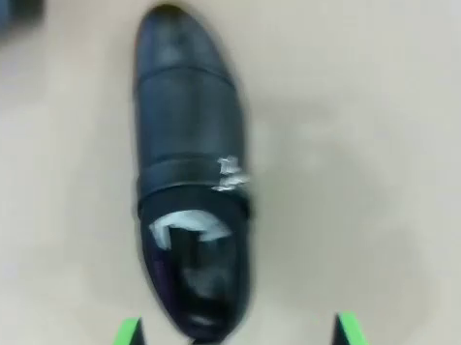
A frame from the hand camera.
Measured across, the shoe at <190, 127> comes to 71 millimetres.
